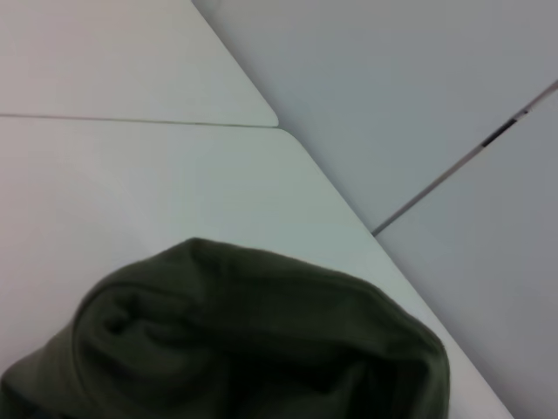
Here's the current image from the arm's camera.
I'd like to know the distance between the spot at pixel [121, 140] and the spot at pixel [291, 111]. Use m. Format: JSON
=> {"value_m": 0.305}
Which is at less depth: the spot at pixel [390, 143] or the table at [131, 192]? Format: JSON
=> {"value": "table at [131, 192]"}
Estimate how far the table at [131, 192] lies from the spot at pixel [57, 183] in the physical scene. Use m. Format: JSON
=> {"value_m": 0.058}
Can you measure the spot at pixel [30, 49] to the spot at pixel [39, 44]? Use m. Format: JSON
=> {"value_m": 0.016}
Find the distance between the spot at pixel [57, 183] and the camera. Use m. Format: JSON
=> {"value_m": 0.360}
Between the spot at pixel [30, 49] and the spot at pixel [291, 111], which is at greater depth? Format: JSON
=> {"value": "spot at pixel [291, 111]"}
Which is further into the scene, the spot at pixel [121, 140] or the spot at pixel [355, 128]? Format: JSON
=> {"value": "spot at pixel [355, 128]"}
